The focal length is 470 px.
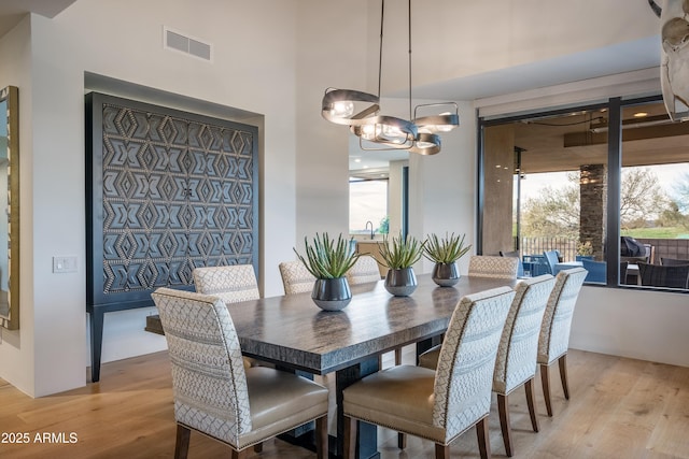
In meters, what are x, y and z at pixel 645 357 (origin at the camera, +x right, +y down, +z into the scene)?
(2.87, 1.22, 4.45)

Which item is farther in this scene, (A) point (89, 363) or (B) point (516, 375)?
(A) point (89, 363)

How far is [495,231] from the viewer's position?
564 cm

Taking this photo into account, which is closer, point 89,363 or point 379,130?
point 379,130

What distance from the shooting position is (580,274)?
3.16 metres

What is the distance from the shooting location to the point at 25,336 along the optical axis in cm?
345

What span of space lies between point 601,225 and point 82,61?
503 centimetres

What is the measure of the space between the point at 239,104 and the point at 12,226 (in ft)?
7.55

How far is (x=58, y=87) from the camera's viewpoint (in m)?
3.48

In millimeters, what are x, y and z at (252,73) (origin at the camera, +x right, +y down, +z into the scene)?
(-976, -1655, 4934)

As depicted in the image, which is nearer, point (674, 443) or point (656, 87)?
point (674, 443)

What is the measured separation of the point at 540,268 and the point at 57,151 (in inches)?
192

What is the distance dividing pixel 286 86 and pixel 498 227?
3.01m

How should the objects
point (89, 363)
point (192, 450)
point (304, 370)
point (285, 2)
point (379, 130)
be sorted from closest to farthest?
point (304, 370)
point (192, 450)
point (379, 130)
point (89, 363)
point (285, 2)

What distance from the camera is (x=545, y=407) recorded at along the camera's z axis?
3234 mm

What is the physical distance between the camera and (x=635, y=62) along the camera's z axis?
420 cm

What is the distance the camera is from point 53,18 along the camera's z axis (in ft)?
11.4

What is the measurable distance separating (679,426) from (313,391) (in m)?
2.47

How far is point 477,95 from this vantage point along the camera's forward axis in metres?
5.25

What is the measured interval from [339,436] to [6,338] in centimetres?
299

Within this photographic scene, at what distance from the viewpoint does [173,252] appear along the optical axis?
4.11 metres

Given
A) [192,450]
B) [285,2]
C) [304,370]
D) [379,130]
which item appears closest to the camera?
[304,370]

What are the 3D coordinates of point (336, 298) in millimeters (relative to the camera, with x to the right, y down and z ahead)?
(-44, 373, 2518)
